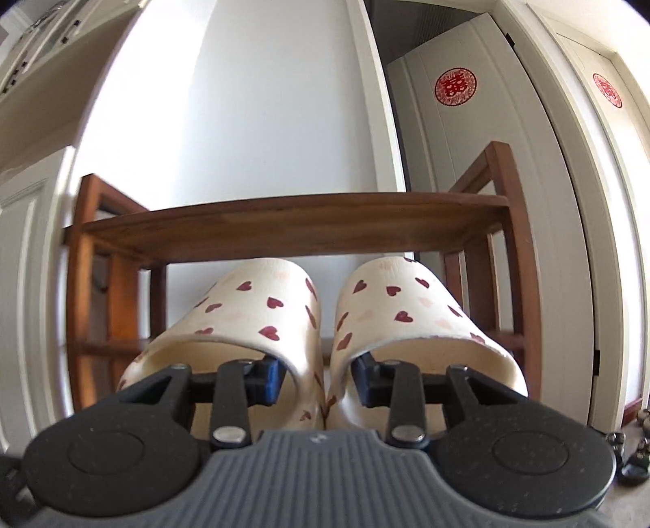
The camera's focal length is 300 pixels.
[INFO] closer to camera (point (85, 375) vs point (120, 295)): point (85, 375)
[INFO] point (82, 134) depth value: 18.6 inches
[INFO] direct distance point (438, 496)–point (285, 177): 32.2 inches
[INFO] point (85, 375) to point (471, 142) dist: 60.6 inches
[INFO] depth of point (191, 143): 31.6 inches
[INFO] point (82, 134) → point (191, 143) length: 14.6 inches
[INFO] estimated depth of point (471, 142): 46.3 inches
